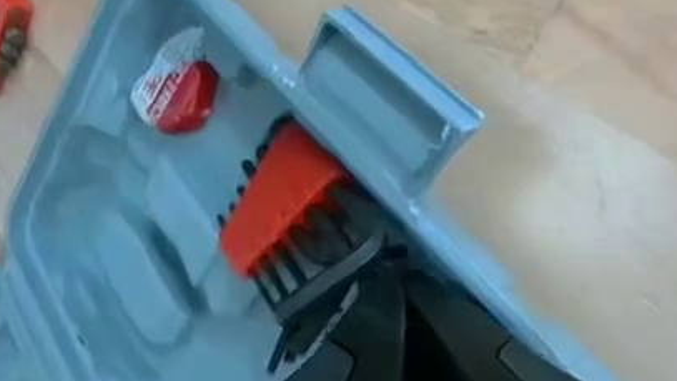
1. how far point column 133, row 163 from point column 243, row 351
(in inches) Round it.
3 inches
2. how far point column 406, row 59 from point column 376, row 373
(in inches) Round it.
3 inches
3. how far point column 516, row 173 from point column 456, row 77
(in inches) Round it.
1 inch
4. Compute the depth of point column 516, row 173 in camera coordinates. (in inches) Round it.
5 inches
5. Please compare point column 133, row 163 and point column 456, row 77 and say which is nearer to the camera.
point column 456, row 77
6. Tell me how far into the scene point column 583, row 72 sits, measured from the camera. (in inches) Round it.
4 inches
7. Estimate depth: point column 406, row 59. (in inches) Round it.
5 inches
